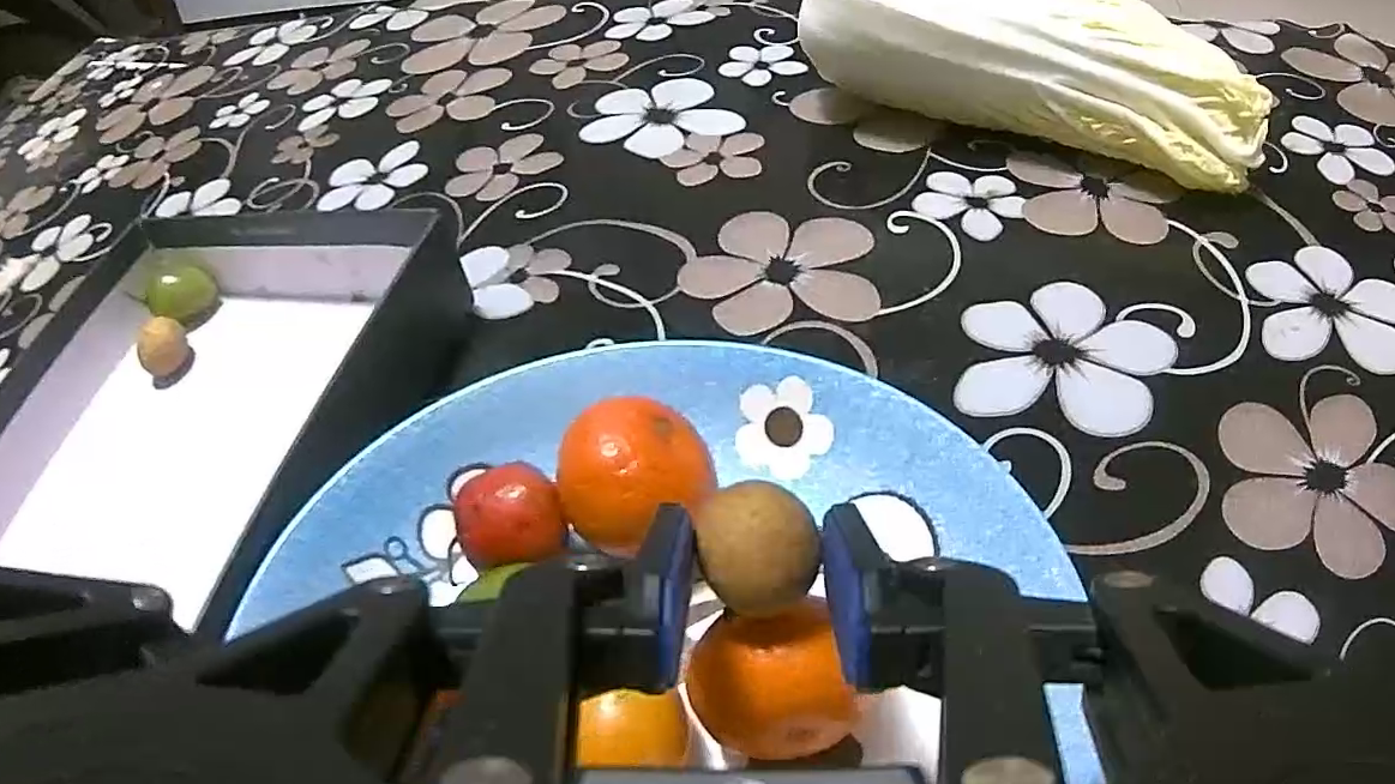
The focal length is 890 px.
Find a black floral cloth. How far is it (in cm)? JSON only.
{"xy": [1384, 396], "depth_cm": 23.9}
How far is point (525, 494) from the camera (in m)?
0.211
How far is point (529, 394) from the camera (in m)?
0.241
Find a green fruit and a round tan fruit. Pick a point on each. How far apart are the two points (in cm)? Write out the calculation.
Green fruit: pixel (185, 293), depth ~ 31.8 cm
Round tan fruit: pixel (758, 547), depth ~ 13.3 cm
Difference in the image plane ~ 24.1 cm
Depth difference = 31.8 - 13.3 = 18.5 cm
Total distance = sqrt(difference in the image plane**2 + depth difference**2) = sqrt(24.1**2 + 18.5**2) = 30.4 cm
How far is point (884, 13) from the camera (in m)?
0.337
